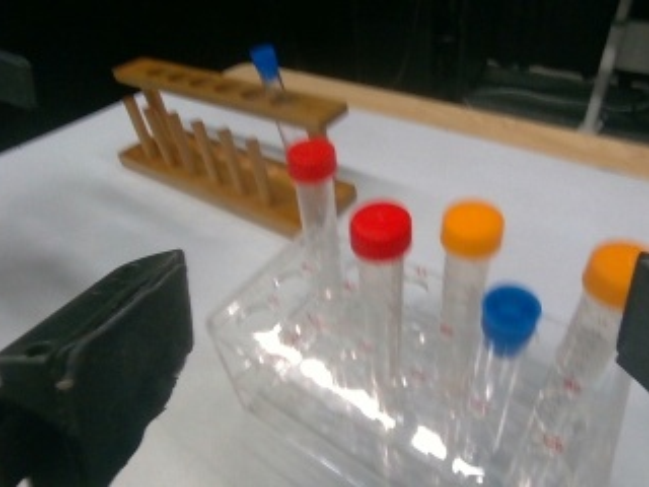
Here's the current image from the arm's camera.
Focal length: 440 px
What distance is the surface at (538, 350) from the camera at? Maybe 164 millimetres.
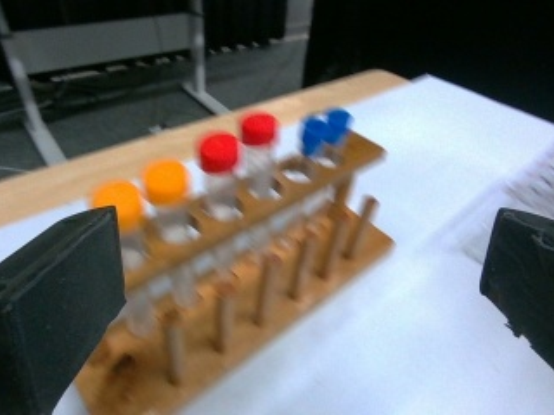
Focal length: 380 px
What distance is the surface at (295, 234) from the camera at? Maybe 302 millimetres.
